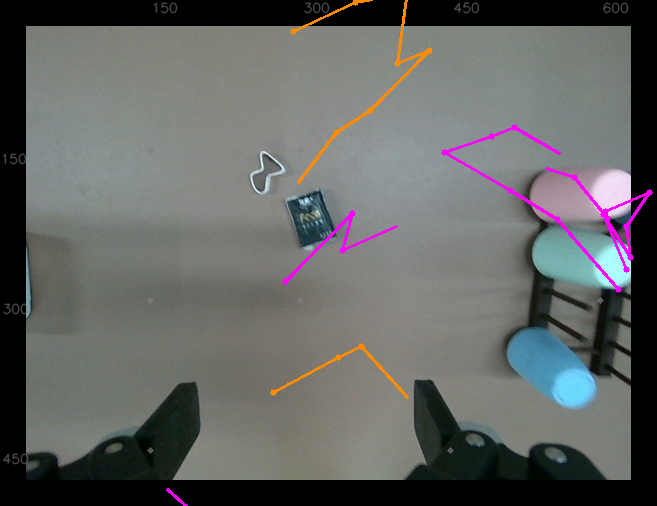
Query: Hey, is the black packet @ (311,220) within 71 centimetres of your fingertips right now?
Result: yes
